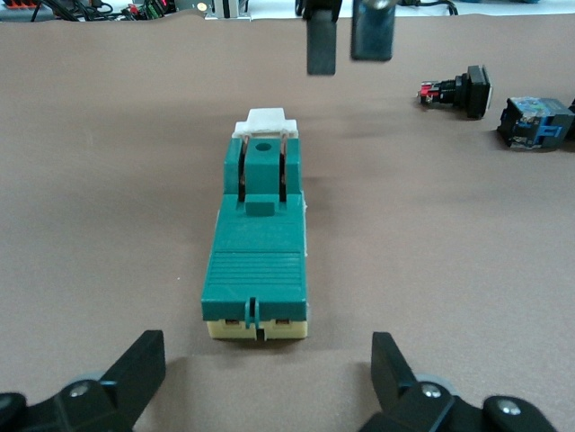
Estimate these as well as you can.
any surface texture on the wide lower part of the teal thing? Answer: Yes, it has a set of parallel horizontal ridges running across it.
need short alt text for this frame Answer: Teal electrical part between open black gripper fingers
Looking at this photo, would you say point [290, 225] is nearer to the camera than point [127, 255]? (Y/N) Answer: Y
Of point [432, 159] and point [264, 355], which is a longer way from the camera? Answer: point [432, 159]
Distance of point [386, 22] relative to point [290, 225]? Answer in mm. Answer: 136 mm
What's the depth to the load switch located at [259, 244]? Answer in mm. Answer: 161 mm
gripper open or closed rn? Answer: Open, nothing held
